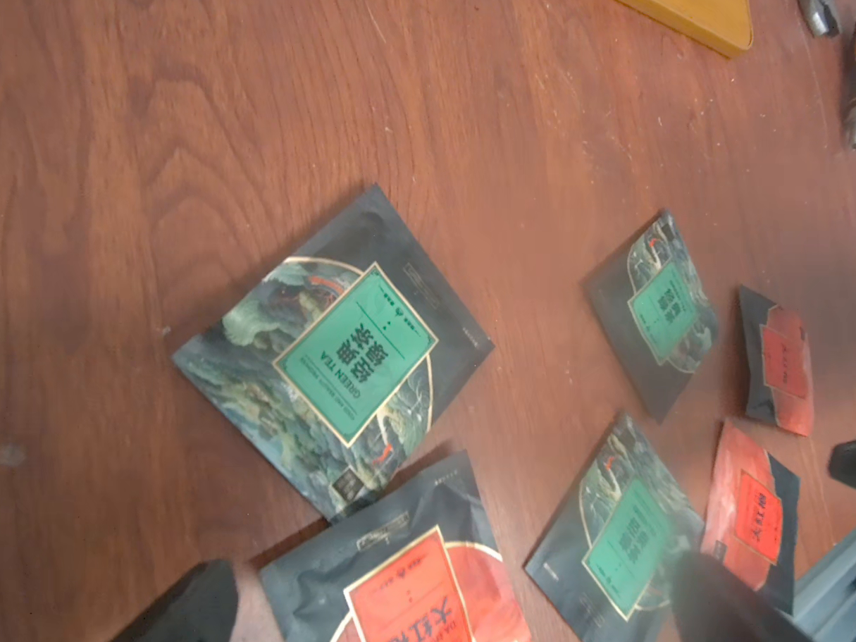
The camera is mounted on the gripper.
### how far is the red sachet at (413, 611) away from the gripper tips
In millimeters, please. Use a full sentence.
The separation between the fingertips and the red sachet at (413, 611) measures 97 mm.

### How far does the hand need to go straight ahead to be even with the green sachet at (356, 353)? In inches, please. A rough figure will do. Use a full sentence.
Ignoring sideways offset, the green sachet at (356, 353) is ahead of the fingertips along the gripper's pointing direction by 3 in.

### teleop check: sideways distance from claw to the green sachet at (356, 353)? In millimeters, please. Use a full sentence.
Relative to the jaws, the side-to-side position of the green sachet at (356, 353) is 37 mm left.

